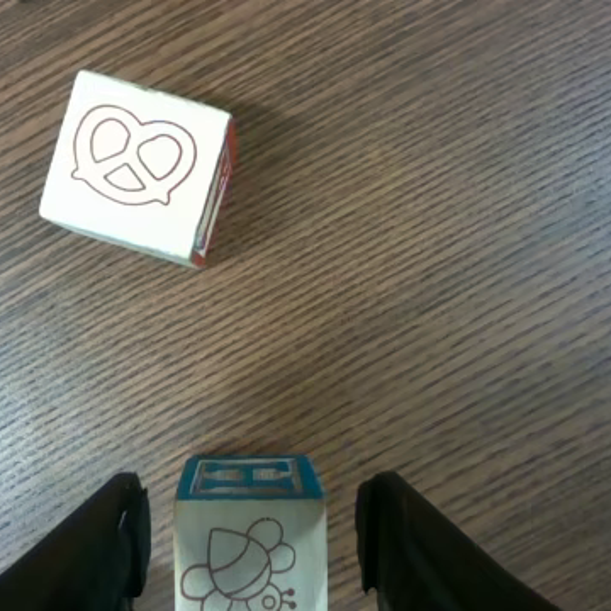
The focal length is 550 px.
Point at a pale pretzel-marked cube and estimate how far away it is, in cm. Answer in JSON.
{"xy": [141, 168], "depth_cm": 10.4}
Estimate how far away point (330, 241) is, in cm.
13.6
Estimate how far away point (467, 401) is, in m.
0.137
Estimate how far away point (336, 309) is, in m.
0.136
